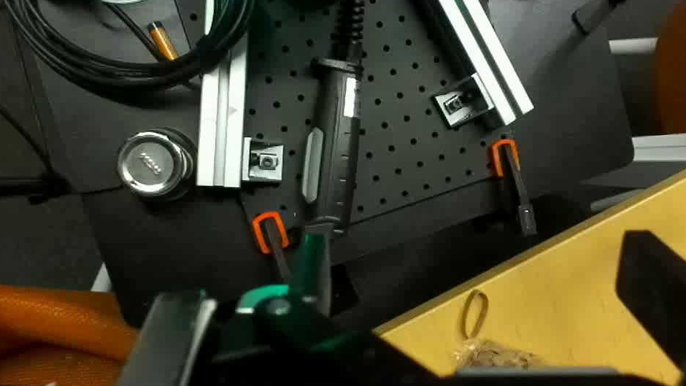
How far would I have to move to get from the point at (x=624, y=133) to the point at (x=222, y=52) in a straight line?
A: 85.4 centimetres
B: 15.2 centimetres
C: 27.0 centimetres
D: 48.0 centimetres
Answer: D
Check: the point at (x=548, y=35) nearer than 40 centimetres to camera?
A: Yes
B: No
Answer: B
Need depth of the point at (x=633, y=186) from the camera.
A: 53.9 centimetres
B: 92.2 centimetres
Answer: B
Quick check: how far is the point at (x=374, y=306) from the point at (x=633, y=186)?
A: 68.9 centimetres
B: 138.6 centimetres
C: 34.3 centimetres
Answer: A
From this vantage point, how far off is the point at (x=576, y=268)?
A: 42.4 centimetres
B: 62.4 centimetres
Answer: B
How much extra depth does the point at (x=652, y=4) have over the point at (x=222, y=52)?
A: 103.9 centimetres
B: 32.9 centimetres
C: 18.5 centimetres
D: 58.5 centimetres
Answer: A
